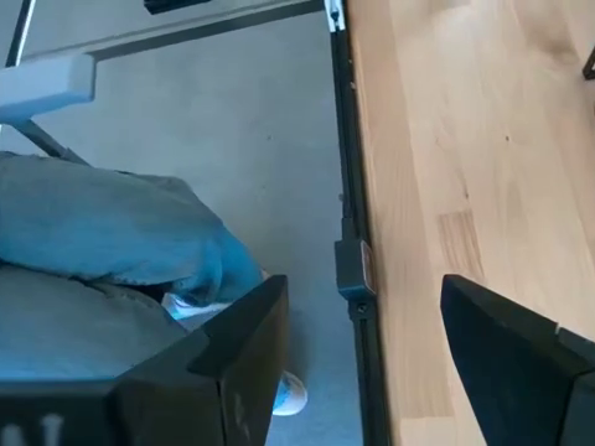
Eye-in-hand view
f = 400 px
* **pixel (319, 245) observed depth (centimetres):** 125.0
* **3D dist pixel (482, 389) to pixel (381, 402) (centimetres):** 28.9
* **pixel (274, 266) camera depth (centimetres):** 127.9
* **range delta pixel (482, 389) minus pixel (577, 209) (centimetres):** -26.8
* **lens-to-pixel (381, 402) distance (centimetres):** 34.4
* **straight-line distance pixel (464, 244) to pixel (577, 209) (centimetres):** 10.7
